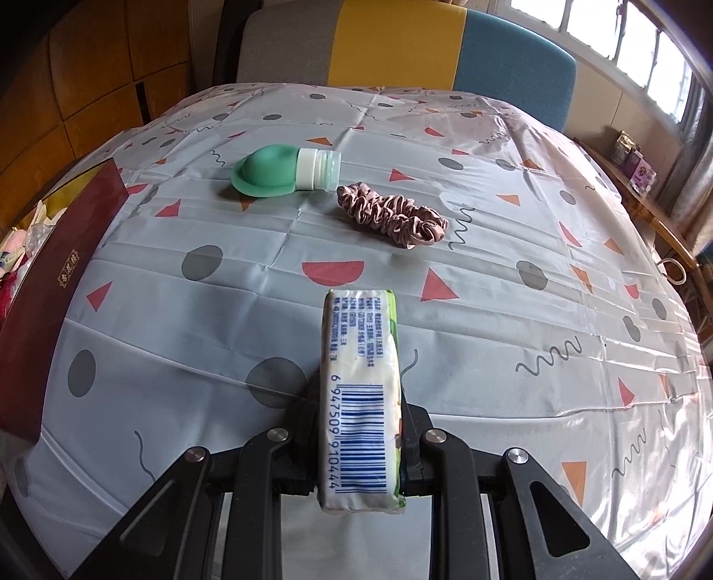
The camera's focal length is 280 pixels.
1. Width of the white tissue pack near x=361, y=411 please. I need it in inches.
1.0 in
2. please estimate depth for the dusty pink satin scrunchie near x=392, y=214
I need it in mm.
185 mm
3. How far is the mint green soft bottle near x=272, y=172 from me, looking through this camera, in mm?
183 mm
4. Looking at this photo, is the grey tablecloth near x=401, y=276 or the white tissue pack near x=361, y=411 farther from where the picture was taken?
The grey tablecloth
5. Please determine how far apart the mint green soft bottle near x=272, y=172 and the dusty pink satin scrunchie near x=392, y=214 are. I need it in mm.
97 mm
